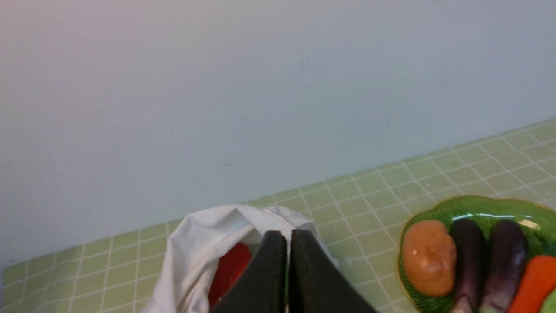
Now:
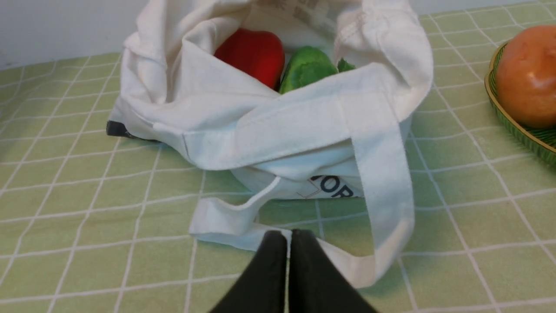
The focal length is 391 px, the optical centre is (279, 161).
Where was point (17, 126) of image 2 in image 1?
out of view
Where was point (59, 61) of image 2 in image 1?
[58, 253]
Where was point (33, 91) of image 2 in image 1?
[43, 291]
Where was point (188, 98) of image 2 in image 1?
out of view
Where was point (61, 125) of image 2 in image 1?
out of view
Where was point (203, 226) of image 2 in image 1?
out of view
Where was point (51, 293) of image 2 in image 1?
out of view
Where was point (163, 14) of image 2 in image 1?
[172, 290]
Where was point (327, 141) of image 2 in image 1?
out of view
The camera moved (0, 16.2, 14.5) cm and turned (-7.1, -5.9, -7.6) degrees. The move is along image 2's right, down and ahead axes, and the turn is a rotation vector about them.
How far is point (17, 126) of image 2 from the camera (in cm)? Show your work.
Match in image 1: out of view, so can't triangulate
Depth ≈ 43.7 cm
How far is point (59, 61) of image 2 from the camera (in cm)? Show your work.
Match in image 1: (58, 253)
Lens distortion: small
With the camera's turn undone = (58, 253) rotated by (7.1, 5.9, 7.6) degrees = (105, 175)
Parallax in y = 175 - 61 = 114 px
Pixels from centre = 175 - 161 = 14 px
Depth = (focal length · move down - pixels from centre · move ahead) / parallax = (391 · 16.2 - 14 · 14.5) / 114 = (6334.2 - 203) / 114 = 6131.2 / 114 = 53.8 cm
